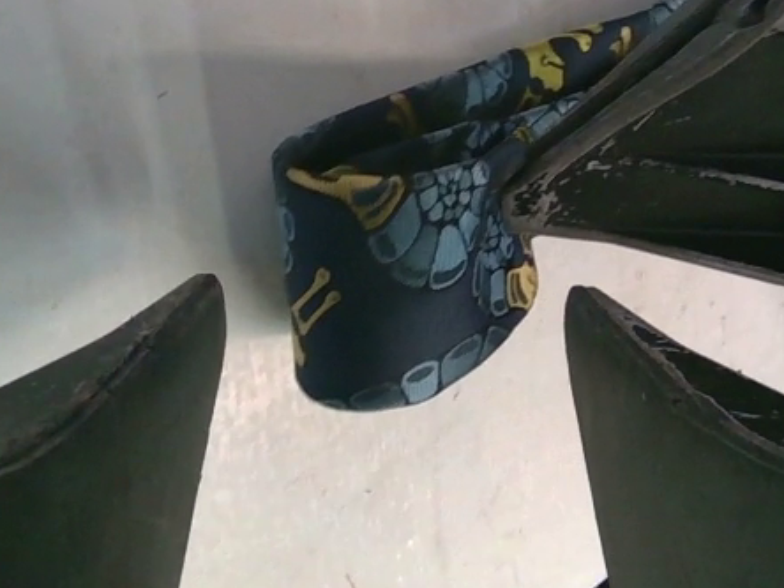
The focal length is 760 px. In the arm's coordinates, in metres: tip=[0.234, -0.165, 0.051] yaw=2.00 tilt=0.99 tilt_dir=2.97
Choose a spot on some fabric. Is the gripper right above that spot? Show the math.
Fabric: at (410, 271)
Spot straight below the gripper: (378, 296)
Gap right in the picture: about 0.007 m
Gap up in the picture: about 0.005 m
Picture right, in the arm's axes = (cos(yaw), sin(yaw)) = (cos(2.00), sin(2.00)) = (-0.416, 0.909)
Picture up, in the arm's axes = (-sin(yaw), cos(yaw)) = (-0.909, -0.416)
Move = gap right * picture right + gap up * picture up = 0.007 * (-0.416, 0.909) + 0.005 * (-0.909, -0.416) = (-0.007, 0.004) m
Goal = tip + move = (0.234, -0.165) + (-0.007, 0.004) = (0.227, -0.161) m
Distance to move = sqrt((-0.007)^2 + 0.004^2) = 0.008 m
Lined up (within 0.02 m)? 0.008 < 0.02, so yes
